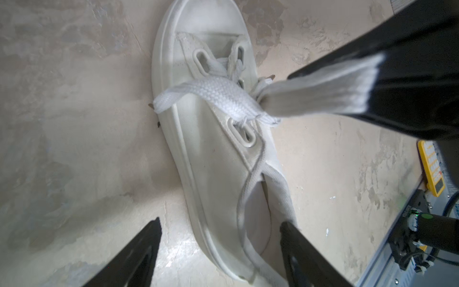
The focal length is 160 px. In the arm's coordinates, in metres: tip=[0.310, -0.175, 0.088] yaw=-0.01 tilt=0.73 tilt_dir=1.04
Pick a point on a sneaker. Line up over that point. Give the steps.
Sneaker: at (214, 103)
Where the gripper would land: (203, 217)
Offset right in the image ~ -0.009 m (measured in the arm's xy plane; from this camera angle, the point appears right of the landing spot)
Offset up in the image ~ 0.068 m
Image right, in the arm's axes = (cos(yaw), sin(yaw)) = (cos(-0.01), sin(-0.01)) = (1.000, -0.010)
Image up, in the arm's axes = (-sin(yaw), cos(yaw)) = (0.010, 1.000)
Move = offset right * image right + offset up * image up = -0.009 * (1.000, -0.010) + 0.068 * (0.010, 1.000) = (-0.008, 0.068) m
Goal = tip + move = (0.310, -0.175) + (-0.008, 0.068) = (0.302, -0.107) m
Length of the move = sqrt((-0.008)**2 + 0.068**2) = 0.068 m
Lined up before the move (within 0.02 m)? 0.068 >= 0.02, so no
